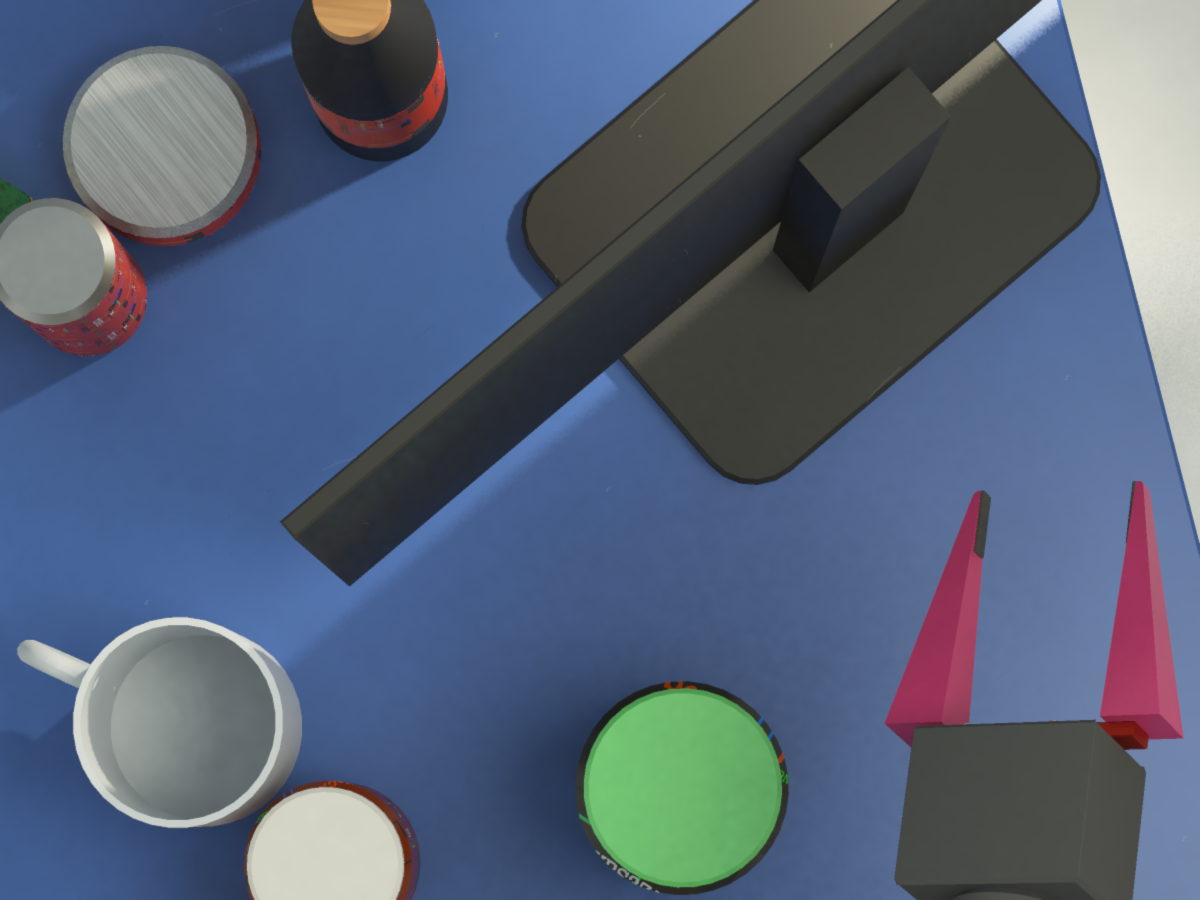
Q: Find the real distance, not the image one, between the can at [162, 145] and the mug at [180, 721].
A. 1.8 ft
B. 0.8 ft
C. 0.4 ft
D. 3.7 ft
A: B
Q: In this image, is the bottle at [372, 74] over 3.9 ft away from the camera?
A. Yes
B. No
A: A
Q: How far does the bottle at [372, 74] sit from the surface at [548, 26]?
A. 0.3 ft
B. 0.6 ft
C. 0.2 ft
D. 1.2 ft
A: B
Q: Estimate depth: the can at [162, 145].
A. 6.3 ft
B. 3.1 ft
A: A
Q: Does the surface at [27, 546] fall at a range of less than 3 ft from the camera?
A. No
B. Yes
A: A
Q: How far from the surface at [27, 546] is the surface at [831, 324]?
A. 3.6 ft
B. 2.1 ft
C. 1.2 ft
A: C
